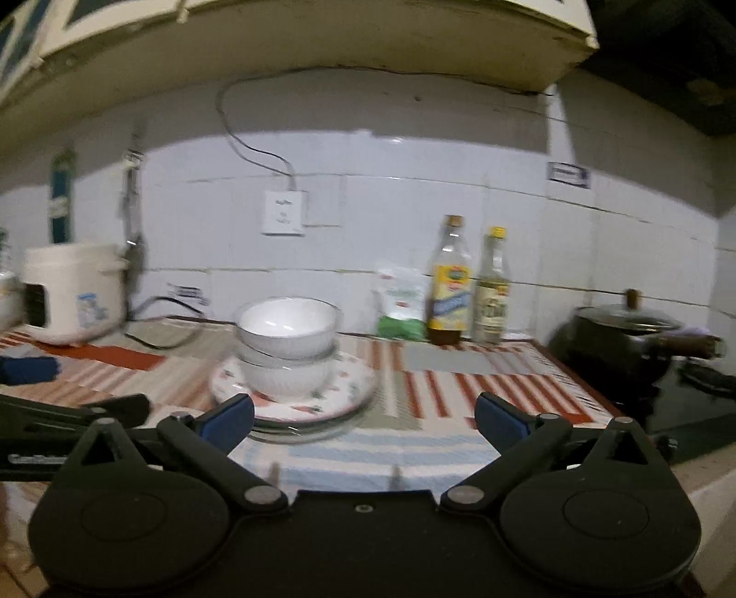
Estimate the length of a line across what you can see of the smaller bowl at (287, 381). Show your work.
Physical span ≈ 10.4 cm
Opposite edges: (247, 382), (334, 370)
Span in pixels = √((334 - 247)² + (382 - 370)²) = 88 px
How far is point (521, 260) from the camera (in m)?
0.706
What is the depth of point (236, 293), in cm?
74.4
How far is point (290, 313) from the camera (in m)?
0.428
